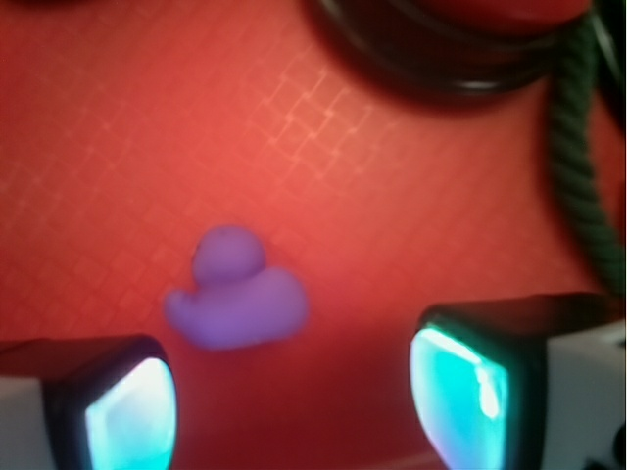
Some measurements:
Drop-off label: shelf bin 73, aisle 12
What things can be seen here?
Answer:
A small purple rubbery-looking toy, a dark green rope, a round black and red object, and two gripper fingers with glowing teal pads, over a red textured surface.
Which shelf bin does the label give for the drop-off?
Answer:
Shelf bin 73
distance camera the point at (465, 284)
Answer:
0.094 m
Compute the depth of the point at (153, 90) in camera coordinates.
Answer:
0.088 m
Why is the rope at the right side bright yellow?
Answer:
The rope isn't bright yellow; it's dark green.
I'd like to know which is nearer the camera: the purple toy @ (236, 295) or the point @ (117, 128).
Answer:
the purple toy
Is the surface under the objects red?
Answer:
Yes, it's red.
